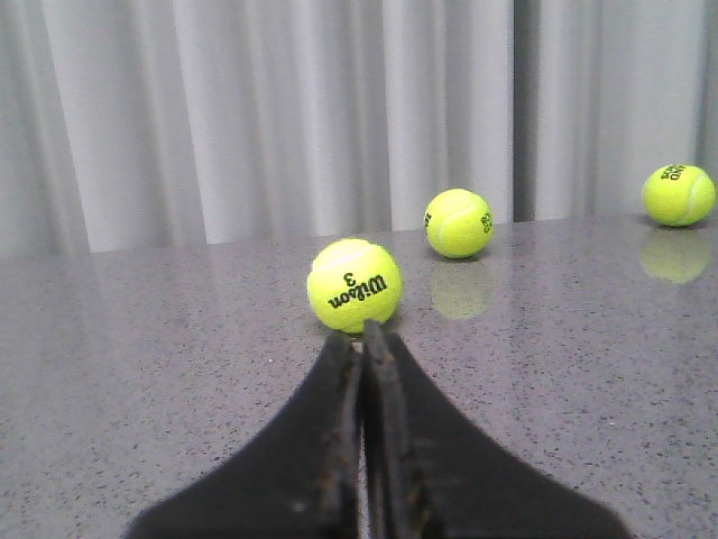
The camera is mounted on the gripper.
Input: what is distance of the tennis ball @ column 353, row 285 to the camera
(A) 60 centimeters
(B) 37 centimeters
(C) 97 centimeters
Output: B
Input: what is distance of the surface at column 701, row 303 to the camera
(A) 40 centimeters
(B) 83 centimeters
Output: A
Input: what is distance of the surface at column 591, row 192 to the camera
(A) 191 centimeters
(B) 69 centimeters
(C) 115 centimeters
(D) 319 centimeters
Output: B
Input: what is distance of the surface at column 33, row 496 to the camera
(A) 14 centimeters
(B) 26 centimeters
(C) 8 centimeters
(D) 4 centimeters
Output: B
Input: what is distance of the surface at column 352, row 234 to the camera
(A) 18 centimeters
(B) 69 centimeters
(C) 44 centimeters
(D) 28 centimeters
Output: B
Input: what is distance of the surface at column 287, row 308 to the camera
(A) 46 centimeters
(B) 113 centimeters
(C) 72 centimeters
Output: A
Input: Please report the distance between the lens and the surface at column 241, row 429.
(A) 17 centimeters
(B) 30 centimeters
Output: B
